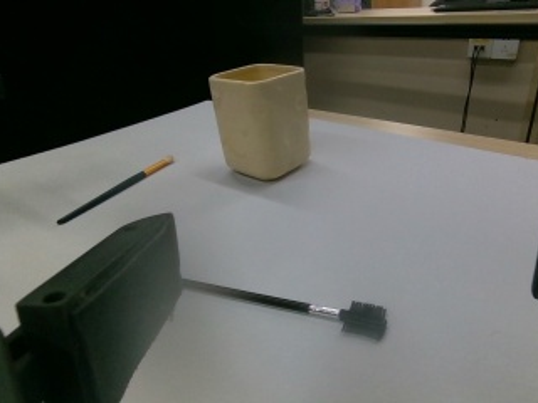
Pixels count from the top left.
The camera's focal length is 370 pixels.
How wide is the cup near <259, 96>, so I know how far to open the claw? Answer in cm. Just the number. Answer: 9.7
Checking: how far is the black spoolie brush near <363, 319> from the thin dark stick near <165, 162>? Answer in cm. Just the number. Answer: 35.0
